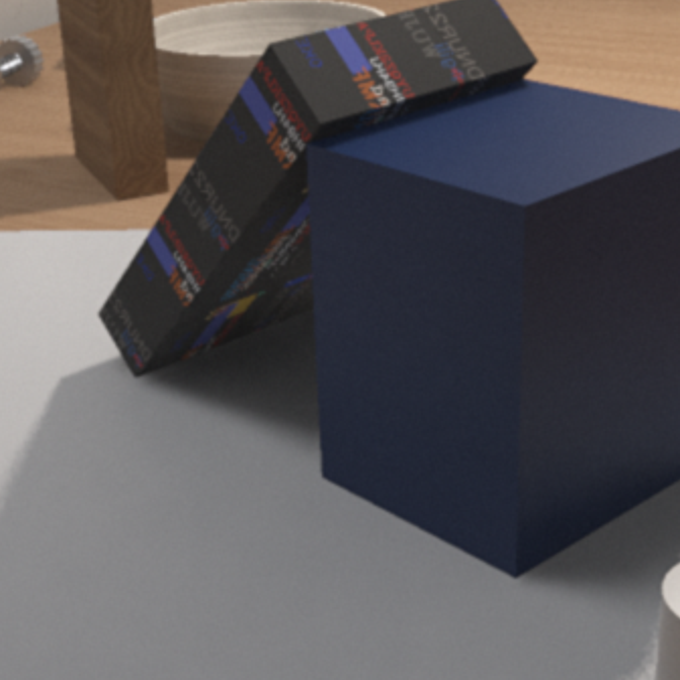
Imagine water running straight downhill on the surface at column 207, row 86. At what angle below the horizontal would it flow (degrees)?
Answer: 82
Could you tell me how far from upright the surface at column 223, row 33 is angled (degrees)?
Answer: 8
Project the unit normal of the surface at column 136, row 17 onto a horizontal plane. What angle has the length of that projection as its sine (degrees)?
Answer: 90
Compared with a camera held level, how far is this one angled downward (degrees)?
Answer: 24
